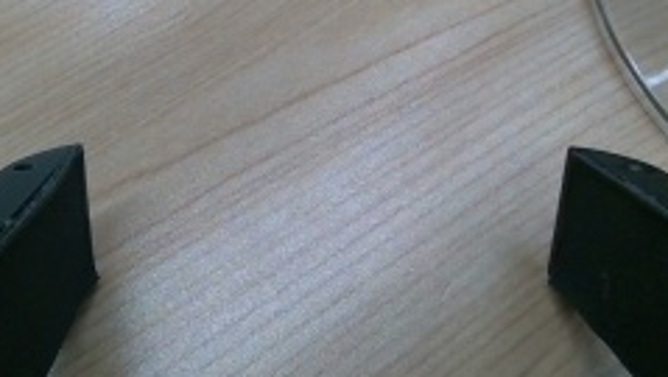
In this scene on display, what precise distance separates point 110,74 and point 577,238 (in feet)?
0.29

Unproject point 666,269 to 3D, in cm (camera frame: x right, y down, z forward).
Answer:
(3.8, 0.9, 7.5)

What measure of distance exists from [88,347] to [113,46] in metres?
0.06

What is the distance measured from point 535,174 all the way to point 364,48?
4.1 cm

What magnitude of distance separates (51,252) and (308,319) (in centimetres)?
4.3

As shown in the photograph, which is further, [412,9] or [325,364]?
[412,9]

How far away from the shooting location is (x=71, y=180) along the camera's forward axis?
8.0 centimetres

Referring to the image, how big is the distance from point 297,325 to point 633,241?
50mm

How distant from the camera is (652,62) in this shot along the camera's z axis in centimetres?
12.9

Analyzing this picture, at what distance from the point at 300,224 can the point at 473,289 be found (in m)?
0.03

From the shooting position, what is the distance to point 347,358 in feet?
0.33

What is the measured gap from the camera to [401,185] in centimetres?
11.3

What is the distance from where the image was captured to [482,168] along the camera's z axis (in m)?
0.12

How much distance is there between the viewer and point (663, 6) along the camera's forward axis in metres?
0.14

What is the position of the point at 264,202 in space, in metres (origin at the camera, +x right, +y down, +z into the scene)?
(-0.013, 0.002, 0.109)

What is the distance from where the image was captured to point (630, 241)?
0.08 m

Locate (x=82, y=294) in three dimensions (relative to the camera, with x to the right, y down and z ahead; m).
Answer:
(-0.041, 0.017, 0.096)

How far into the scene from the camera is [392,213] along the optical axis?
4.35 inches

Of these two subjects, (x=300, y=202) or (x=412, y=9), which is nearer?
(x=300, y=202)

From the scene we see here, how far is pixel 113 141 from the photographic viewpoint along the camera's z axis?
0.11m
